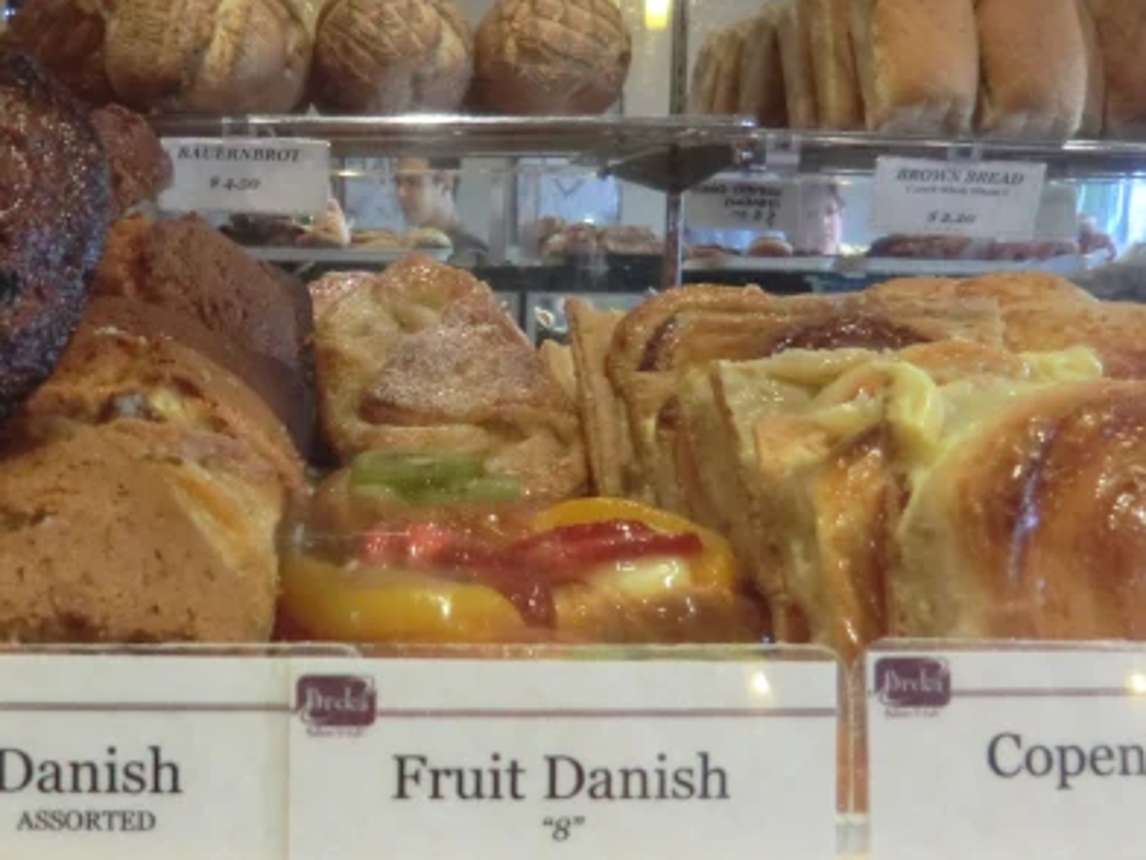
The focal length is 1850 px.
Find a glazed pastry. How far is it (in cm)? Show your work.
Location: (439, 375)
Endpoints: (314, 299), (586, 469)
Apparent size = sqrt((586 - 314)**2 + (469 - 299)**2) = 321 px
Real size ~ 8.3 cm
Distance from the camera = focal length * real size / apparent size = 1850 * 8.3 / 321 = 47.8 cm
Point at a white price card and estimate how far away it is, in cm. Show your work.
Location: (559, 800)
Endpoints: (290, 805), (834, 794)
Apparent size = sqrt((834 - 290)**2 + (805 - 794)**2) = 544 px
Real size ~ 8.8 cm
Distance from the camera = focal length * real size / apparent size = 1850 * 8.8 / 544 = 29.9 cm
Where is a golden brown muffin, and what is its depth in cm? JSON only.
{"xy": [51, 560], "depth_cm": 32.2}
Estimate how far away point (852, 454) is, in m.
0.355
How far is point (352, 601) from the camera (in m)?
0.343
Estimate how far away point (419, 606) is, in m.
0.340
